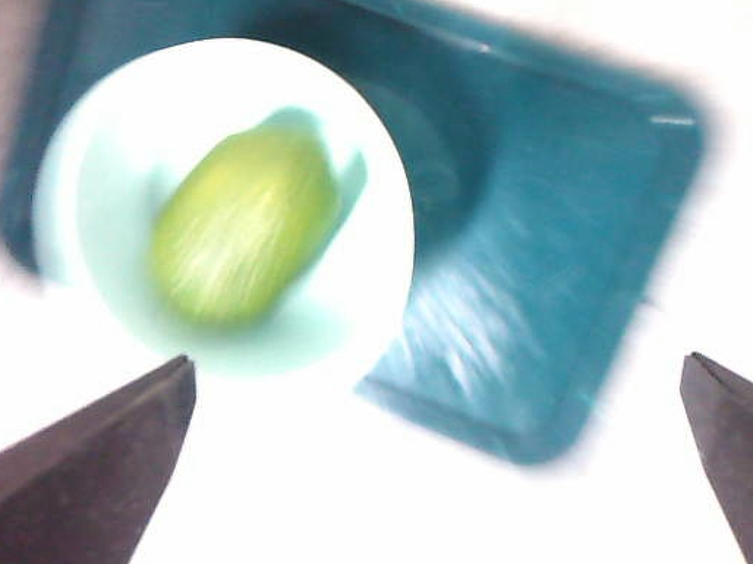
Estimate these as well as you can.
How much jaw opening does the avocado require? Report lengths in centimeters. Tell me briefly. Somewhere near 4.8 cm.
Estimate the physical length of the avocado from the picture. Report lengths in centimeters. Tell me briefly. Best guess, 7.9 cm.
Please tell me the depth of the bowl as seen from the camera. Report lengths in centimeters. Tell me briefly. I'd say 22.5 cm.
